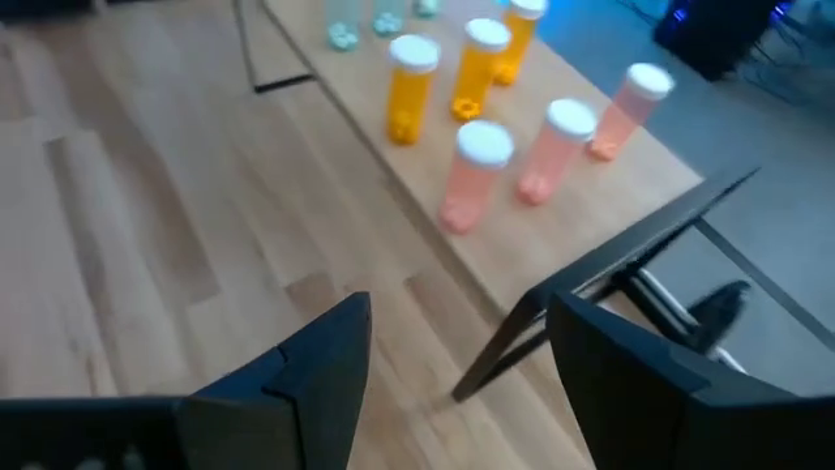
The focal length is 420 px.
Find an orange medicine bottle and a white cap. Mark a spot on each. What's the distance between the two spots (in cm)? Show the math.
Orange medicine bottle: pixel (647, 85), depth ≈ 24.5 cm
White cap: pixel (488, 33), depth ≈ 24.7 cm
Offset in the image plane ≈ 9.8 cm
Depth offset = 24.7 - 24.5 = 0.2 cm
Straight-line distance = sqrt(offset in the image plane^2 + depth offset^2) = sqrt(9.8^2 + 0.2^2) = 9.8 cm
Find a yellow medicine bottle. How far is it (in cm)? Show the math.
Position in the image: (412, 50)
Edges: (410, 144), (414, 36)
Size in pixels = sqrt((414 - 410)^2 + (144 - 36)^2) = 108 px
Actual size ≈ 6.3 cm
Distance = focal length * actual size / size in pixels = 420 * 6.3 / 108 = 24.5 cm
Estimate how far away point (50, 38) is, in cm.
47.5
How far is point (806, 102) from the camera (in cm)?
237.2
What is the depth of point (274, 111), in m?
0.471
